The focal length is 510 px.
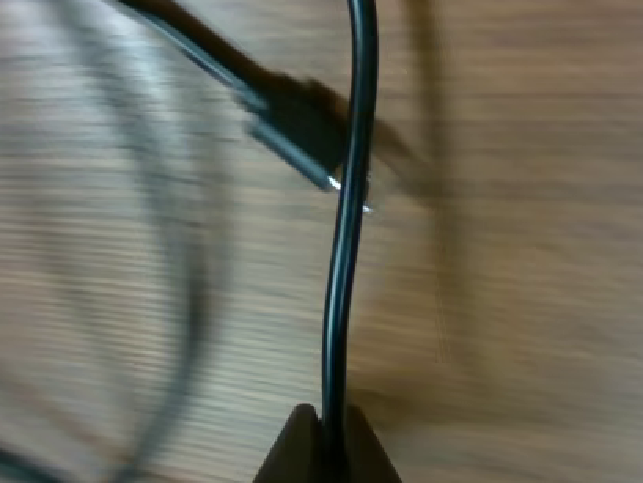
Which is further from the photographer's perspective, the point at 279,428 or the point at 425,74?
the point at 279,428

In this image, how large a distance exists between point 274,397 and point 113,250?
46 millimetres

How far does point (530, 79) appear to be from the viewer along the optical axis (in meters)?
0.072

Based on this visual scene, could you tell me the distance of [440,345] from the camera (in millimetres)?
91

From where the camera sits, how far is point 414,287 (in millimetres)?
89

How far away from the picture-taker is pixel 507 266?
82 mm

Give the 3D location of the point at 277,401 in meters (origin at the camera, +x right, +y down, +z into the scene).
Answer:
(-0.009, 0.034, 0.108)

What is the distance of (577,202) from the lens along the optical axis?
2.98 inches

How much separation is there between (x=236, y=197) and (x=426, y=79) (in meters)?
0.039

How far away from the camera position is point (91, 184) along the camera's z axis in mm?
103

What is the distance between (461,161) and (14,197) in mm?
94

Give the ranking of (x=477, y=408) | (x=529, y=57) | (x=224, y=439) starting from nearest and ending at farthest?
(x=529, y=57)
(x=477, y=408)
(x=224, y=439)

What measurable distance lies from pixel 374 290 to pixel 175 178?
0.140 ft

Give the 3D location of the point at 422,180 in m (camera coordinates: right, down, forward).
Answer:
(0.016, -0.010, 0.082)

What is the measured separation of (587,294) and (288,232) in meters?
0.051

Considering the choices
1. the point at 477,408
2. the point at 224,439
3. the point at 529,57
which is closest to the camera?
the point at 529,57

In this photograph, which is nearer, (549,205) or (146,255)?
(549,205)

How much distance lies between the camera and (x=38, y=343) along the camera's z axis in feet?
0.412

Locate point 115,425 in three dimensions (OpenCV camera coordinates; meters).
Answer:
(-0.051, 0.046, 0.128)

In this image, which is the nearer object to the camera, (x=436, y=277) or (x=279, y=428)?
(x=436, y=277)

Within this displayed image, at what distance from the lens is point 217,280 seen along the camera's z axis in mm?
102

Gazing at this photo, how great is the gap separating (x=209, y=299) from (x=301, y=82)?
0.155ft

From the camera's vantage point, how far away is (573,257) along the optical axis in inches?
3.10
